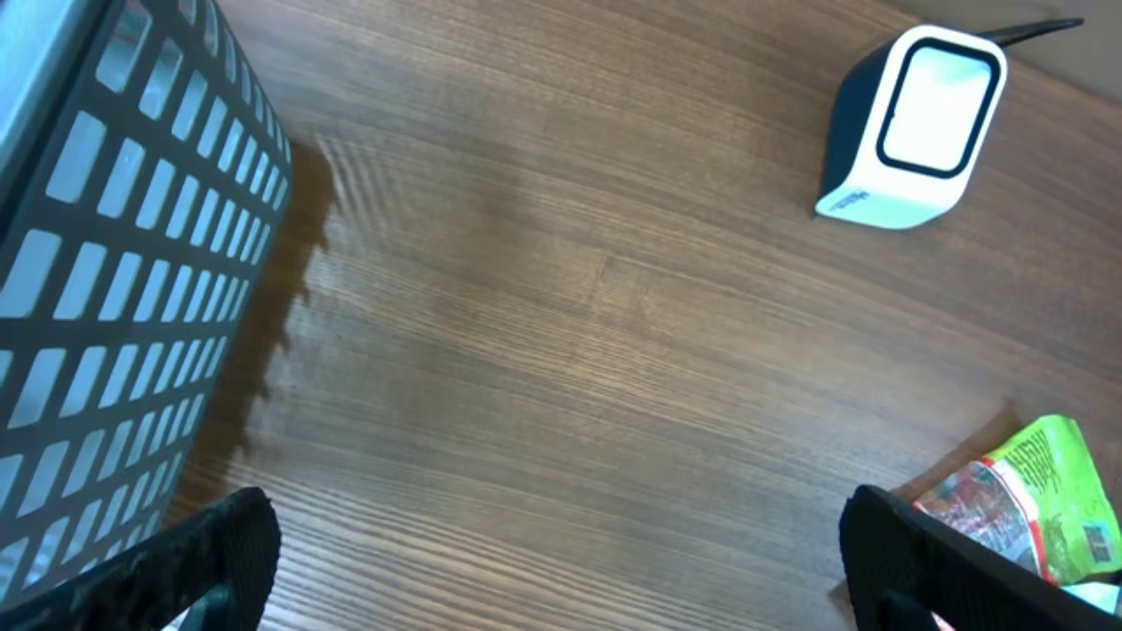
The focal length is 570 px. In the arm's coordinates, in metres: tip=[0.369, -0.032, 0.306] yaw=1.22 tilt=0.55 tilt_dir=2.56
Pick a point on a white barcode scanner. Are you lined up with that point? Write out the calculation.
White barcode scanner: at (921, 88)
Where the gripper would land: (498, 396)
Offset right in the picture ≈ 0.277 m
Offset up in the picture ≈ 0.213 m
Picture right, in the arm's axes = (cos(yaw), sin(yaw)) = (cos(1.22), sin(1.22)) = (0.344, 0.939)
Picture up, in the arm's axes = (-sin(yaw), cos(yaw)) = (-0.939, 0.344)
Move = offset right × picture right + offset up × picture up = 0.277 × (0.344, 0.939) + 0.213 × (-0.939, 0.344) = (-0.105, 0.333) m
Target = tip + move = (0.369, -0.032) + (-0.105, 0.333) = (0.264, 0.301) m
Distance to move = √((-0.105)² + 0.333²) = 0.349 m
Lined up (within 0.02 m)? 0.349 ≥ 0.02, so no
